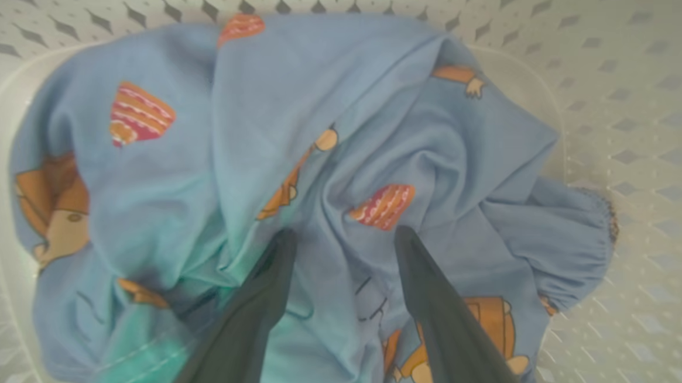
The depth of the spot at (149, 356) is 8.7 cm.
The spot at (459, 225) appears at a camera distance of 12.4 cm.
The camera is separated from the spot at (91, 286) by 9.5 cm.
